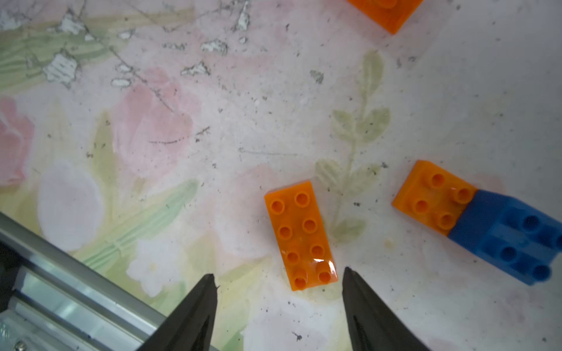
Assuming the lens faces south, is the long orange lego brick located at (291, 205) west or east of the blue square brick located at (508, 233)? -> east
Would the left arm have the shorter reach to the blue square brick located at (508, 233), if arms stood at the photo's left and right edges? -> no
